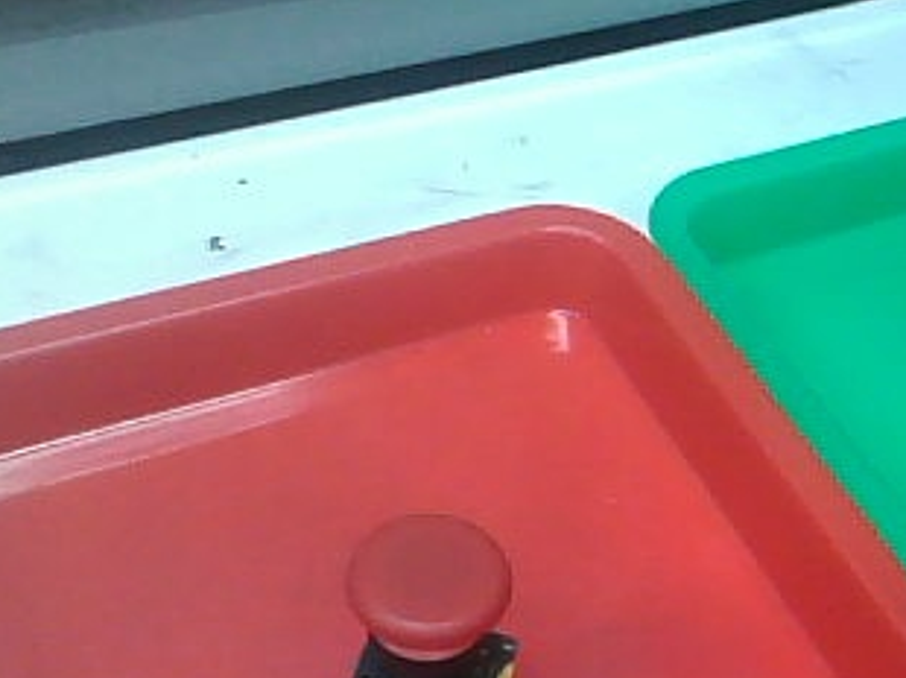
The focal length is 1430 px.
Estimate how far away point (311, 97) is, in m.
0.56
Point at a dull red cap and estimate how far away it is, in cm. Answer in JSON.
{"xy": [428, 577], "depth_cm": 33.0}
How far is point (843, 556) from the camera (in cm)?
40.9
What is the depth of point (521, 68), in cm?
60.8
